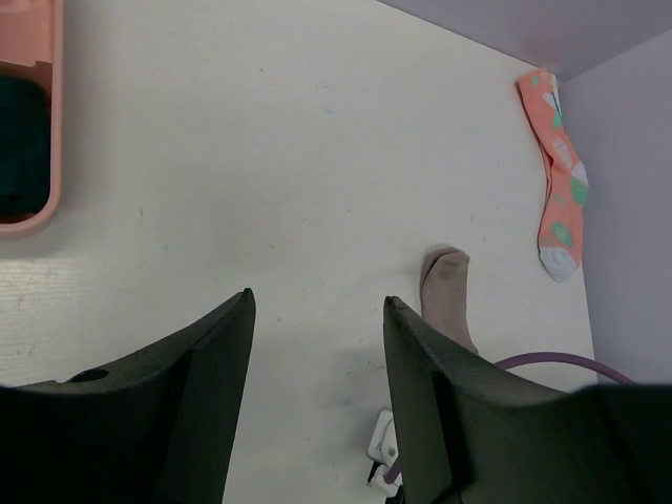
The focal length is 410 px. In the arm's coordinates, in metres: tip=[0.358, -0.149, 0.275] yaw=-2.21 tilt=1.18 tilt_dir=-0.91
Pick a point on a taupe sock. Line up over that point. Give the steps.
Taupe sock: at (444, 270)
Where the gripper would land: (171, 325)
Gap right in the picture ~ 0.320 m
Gap up in the picture ~ 0.079 m
Picture right, in the arm's axes = (cos(yaw), sin(yaw)) = (cos(-2.21), sin(-2.21)) = (-0.597, -0.803)
Picture up, in the arm's axes = (-sin(yaw), cos(yaw)) = (0.803, -0.597)
Move = gap right * picture right + gap up * picture up = 0.320 * (-0.597, -0.803) + 0.079 * (0.803, -0.597) = (-0.128, -0.304) m
Target = tip + move = (0.358, -0.149) + (-0.128, -0.304) = (0.230, -0.453) m
Length of the move = sqrt((-0.128)**2 + (-0.304)**2) = 0.330 m
Lined up before moving (within 0.02 m)? 0.330 >= 0.02, so no
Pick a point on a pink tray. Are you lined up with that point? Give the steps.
Pink tray: at (32, 23)
Where the gripper would land: (171, 325)
Gap right in the picture ~ -0.130 m
Gap up in the picture ~ 0.222 m
Picture right, in the arm's axes = (cos(yaw), sin(yaw)) = (cos(-2.21), sin(-2.21)) = (-0.597, -0.803)
Picture up, in the arm's axes = (-sin(yaw), cos(yaw)) = (0.803, -0.597)
Move = gap right * picture right + gap up * picture up = -0.130 * (-0.597, -0.803) + 0.222 * (0.803, -0.597) = (0.256, -0.028) m
Target = tip + move = (0.358, -0.149) + (0.256, -0.028) = (0.614, -0.177) m
Length of the move = sqrt(0.256**2 + (-0.028)**2) = 0.258 m
Lined up (within 0.02 m)? 0.258 >= 0.02, so no
